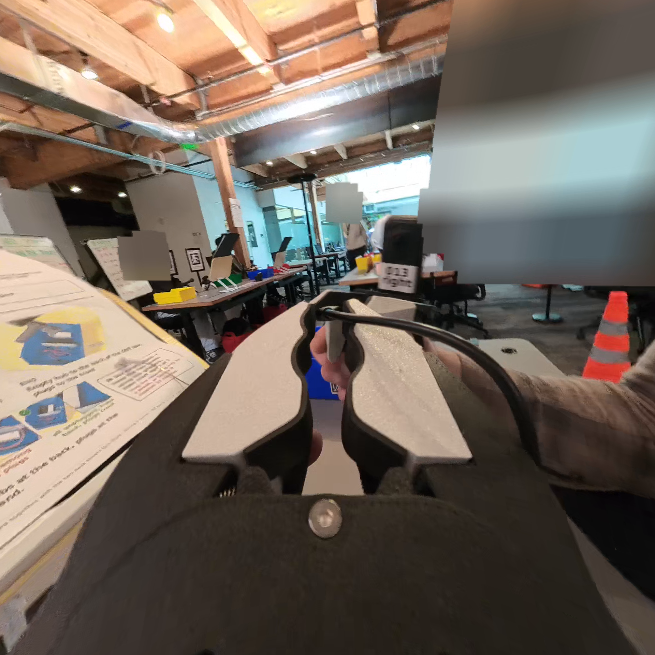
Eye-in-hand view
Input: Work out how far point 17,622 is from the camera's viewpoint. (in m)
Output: Approximately 0.189 m
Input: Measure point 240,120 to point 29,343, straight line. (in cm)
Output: Approximately 445.4 cm
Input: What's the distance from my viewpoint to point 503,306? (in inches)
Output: Approximately 134.1 in
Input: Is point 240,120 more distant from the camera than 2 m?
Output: Yes
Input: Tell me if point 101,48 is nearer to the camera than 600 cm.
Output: Yes
